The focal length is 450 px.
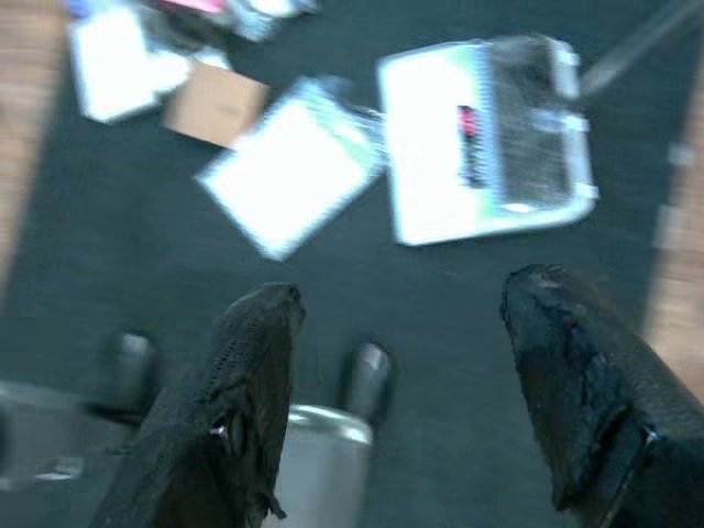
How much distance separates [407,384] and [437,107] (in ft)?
1.316

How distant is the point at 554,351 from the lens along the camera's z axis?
0.242 feet

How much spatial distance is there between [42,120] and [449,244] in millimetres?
761

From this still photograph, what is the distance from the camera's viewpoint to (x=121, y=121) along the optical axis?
0.774 meters

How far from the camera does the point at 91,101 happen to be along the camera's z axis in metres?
0.771

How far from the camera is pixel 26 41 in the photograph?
0.799m

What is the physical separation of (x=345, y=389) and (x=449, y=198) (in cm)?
31.1

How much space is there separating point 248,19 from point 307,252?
0.355 m

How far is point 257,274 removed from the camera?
2.273 ft

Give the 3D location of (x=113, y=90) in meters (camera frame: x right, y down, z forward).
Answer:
(-0.386, -0.272, 0.725)

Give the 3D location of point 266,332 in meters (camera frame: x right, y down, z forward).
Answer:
(-0.014, 0.013, 0.075)

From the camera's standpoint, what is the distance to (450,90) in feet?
2.043

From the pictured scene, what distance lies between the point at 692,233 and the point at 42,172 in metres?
1.090

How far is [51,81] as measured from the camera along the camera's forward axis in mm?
804

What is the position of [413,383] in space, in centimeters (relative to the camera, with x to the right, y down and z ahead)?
(9.2, 18.6, 65.9)

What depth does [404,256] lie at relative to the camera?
65.8cm

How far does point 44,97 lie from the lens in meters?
0.807

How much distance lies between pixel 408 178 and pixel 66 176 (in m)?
0.633
